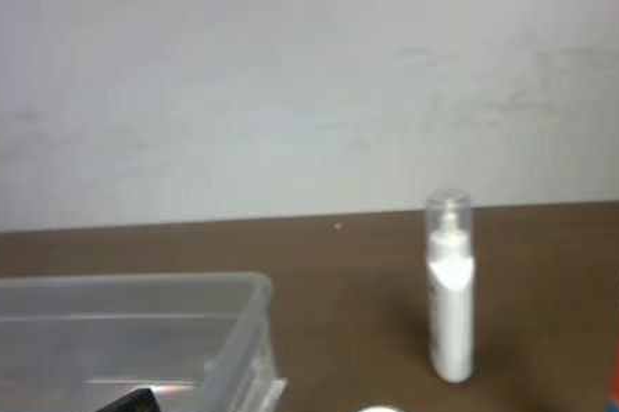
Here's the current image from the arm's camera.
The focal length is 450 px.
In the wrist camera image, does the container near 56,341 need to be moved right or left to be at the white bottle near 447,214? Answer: right
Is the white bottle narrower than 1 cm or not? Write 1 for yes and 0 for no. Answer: 0
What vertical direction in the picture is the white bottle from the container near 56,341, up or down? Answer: up
